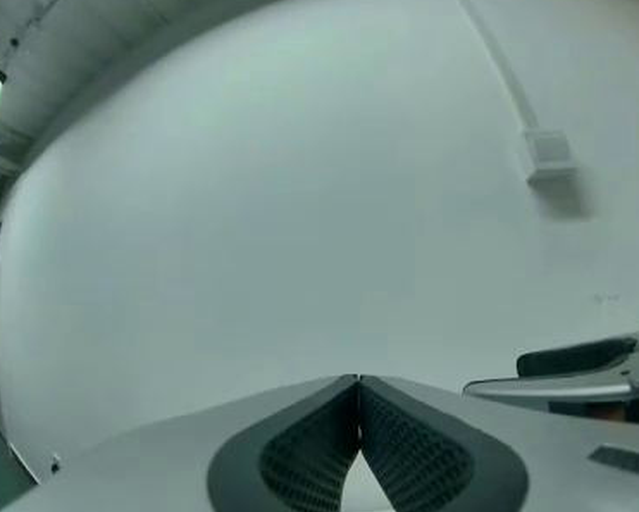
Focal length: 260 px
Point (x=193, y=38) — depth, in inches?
~33.4 in
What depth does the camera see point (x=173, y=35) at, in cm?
~94.9 cm
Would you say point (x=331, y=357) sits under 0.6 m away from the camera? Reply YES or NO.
YES
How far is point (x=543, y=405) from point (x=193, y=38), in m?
~1.378 m
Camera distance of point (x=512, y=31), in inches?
~16.2 in
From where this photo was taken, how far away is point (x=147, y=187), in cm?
~68.2 cm
